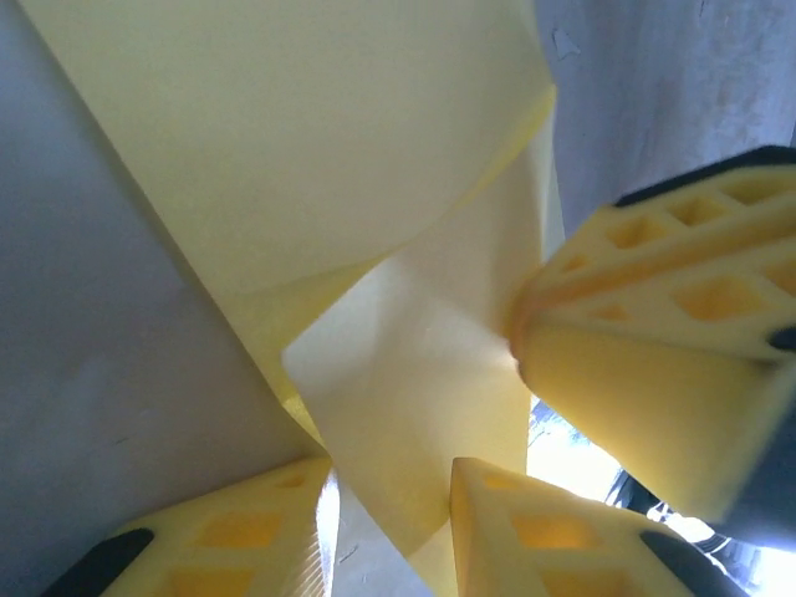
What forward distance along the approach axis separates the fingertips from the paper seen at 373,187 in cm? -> 1.9
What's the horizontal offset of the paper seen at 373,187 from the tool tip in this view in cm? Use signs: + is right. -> -0.4
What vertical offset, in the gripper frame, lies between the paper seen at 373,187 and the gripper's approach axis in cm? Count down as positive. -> -5.2
